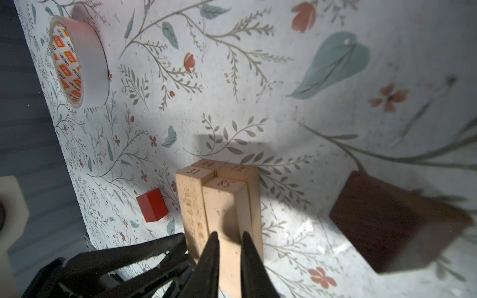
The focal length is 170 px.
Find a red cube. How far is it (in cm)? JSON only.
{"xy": [153, 207], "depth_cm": 17.9}
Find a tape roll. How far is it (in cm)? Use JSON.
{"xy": [78, 57], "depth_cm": 16.7}
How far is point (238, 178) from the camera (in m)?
0.10
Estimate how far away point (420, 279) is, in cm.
7.7
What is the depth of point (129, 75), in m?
0.17
